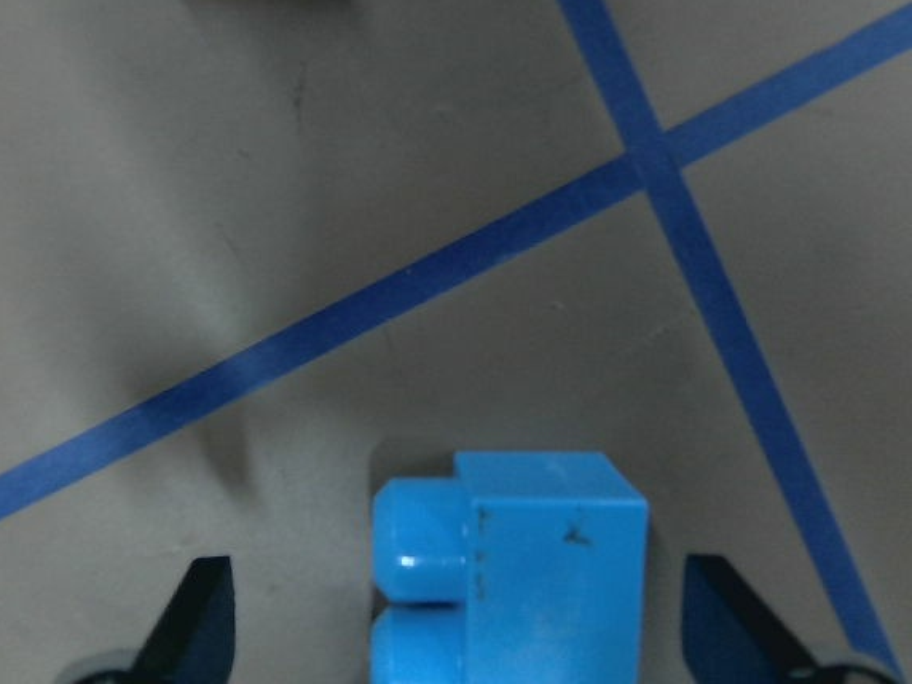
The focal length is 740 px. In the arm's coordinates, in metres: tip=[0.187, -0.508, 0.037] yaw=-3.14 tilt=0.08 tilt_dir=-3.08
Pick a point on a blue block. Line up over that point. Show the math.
Blue block: at (509, 563)
Where the gripper would land: (463, 569)
Error right in the picture ≈ 0.009 m
Error up in the picture ≈ 0.004 m
Picture right, in the arm's axes = (cos(yaw), sin(yaw)) = (cos(-3.14), sin(-3.14)) = (-1.000, -0.002)
Picture up, in the arm's axes = (-sin(yaw), cos(yaw)) = (0.002, -1.000)
Move = error right × picture right + error up × picture up = 0.009 × (-1.000, -0.002) + 0.004 × (0.002, -1.000) = (-0.009, -0.004) m
New position = tip + move = (0.187, -0.508) + (-0.009, -0.004) = (0.178, -0.512) m
Length of the move = √((-0.009)² + (-0.004)²) = 0.010 m
Lined up already (within 0.02 m)? 0.010 < 0.02, so yes
